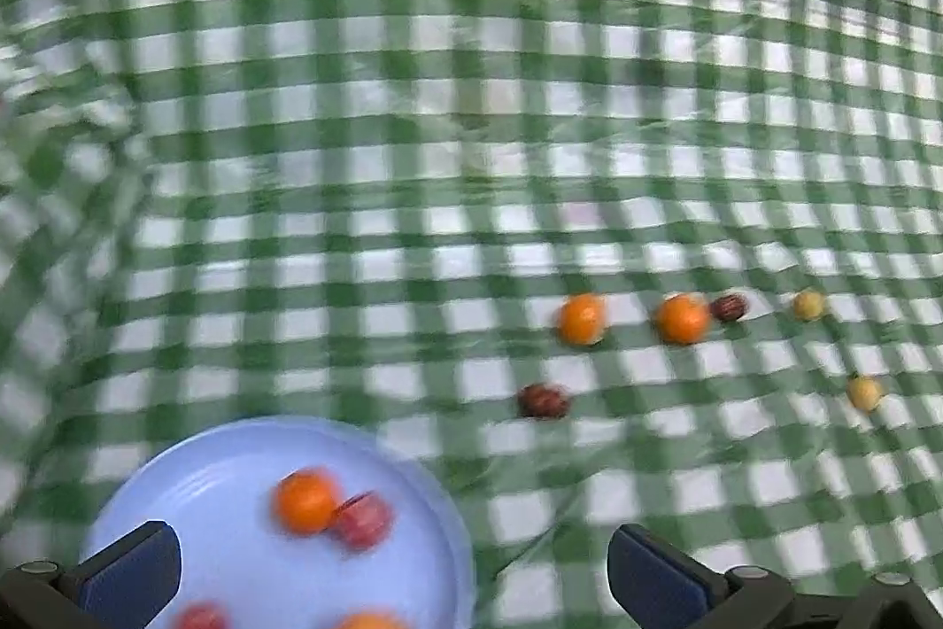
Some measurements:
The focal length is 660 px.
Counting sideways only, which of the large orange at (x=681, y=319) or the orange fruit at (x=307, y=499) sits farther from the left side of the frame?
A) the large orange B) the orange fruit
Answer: A
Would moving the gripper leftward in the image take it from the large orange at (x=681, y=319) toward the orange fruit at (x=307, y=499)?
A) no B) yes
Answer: B
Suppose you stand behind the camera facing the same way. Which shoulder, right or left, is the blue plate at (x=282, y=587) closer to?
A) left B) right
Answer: A
